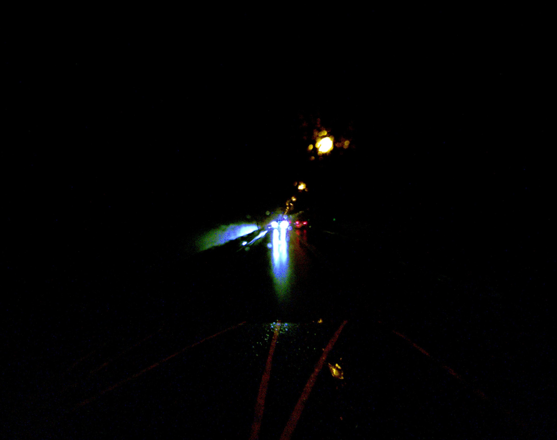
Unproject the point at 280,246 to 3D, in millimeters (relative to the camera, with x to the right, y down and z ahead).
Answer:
(68, 1507, 12142)

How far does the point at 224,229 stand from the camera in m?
12.4

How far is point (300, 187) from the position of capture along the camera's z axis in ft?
64.2

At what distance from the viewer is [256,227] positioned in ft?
88.7

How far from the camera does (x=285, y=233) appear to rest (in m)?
23.7

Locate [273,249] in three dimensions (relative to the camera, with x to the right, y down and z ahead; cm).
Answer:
(-34, 154, 1111)

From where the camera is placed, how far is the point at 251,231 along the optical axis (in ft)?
72.6

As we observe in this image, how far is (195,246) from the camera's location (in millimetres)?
8005

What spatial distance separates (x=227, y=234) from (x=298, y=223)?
20.2 metres

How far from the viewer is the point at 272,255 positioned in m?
9.25

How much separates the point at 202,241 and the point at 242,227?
9.06m

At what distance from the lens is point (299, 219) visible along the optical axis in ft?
106

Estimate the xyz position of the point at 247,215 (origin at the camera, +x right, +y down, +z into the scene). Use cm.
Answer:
(-340, -68, 2056)

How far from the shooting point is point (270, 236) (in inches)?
804
